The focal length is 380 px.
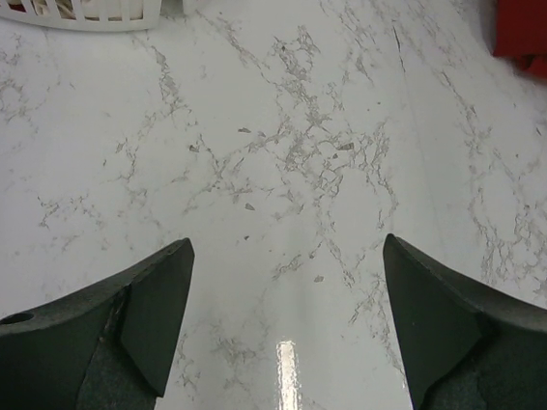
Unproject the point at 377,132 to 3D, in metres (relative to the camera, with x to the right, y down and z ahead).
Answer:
(0.134, -0.094, 0.481)

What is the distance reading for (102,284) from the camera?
100 mm

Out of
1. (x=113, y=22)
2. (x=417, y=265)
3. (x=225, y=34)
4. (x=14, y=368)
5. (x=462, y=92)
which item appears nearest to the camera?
(x=14, y=368)

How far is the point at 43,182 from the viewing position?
1.157 feet

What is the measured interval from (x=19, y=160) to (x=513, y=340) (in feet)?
1.328

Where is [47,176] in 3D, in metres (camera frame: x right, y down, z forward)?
(-0.208, -0.027, 0.356)

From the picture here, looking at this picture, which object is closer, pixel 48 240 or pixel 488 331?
pixel 488 331

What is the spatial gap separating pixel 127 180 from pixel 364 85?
1.071ft

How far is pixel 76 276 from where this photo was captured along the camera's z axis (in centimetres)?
33.5

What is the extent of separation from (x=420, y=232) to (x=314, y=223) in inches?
5.44

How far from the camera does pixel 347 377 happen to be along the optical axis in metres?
0.369

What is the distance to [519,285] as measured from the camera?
464mm

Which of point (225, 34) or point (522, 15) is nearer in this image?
point (225, 34)

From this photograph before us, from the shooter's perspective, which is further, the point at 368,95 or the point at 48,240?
the point at 368,95

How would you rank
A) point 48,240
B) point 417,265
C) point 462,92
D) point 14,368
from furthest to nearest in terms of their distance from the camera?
point 462,92
point 48,240
point 417,265
point 14,368

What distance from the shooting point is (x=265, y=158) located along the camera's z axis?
424 mm

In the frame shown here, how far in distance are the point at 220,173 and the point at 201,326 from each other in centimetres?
15.5

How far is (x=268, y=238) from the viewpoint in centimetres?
39.4

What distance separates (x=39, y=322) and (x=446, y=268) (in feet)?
0.323

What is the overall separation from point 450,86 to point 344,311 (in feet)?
1.258

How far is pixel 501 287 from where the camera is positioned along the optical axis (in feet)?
1.492

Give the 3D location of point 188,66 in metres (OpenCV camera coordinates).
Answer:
(-0.097, -0.161, 0.438)

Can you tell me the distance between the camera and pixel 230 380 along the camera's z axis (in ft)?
1.115
